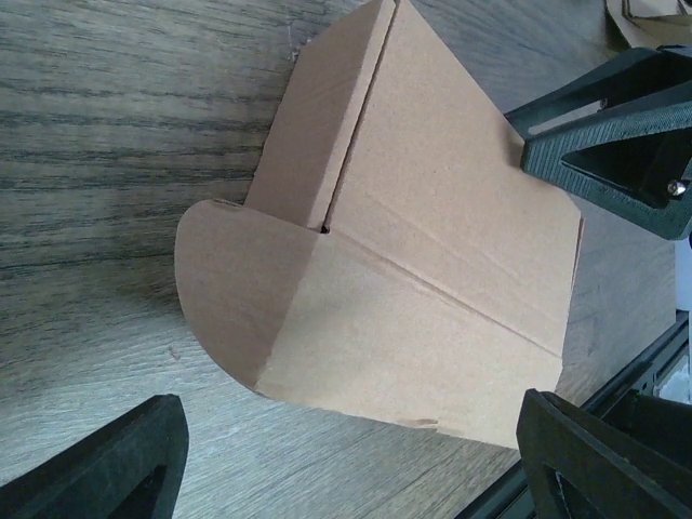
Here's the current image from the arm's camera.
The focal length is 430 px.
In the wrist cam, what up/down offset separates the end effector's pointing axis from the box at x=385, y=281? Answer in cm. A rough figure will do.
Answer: 1 cm up.
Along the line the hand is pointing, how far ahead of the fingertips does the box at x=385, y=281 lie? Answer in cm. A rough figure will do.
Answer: 5 cm.
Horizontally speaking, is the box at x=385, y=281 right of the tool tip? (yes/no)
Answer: Yes.
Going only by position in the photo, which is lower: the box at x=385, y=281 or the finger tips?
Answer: The finger tips.
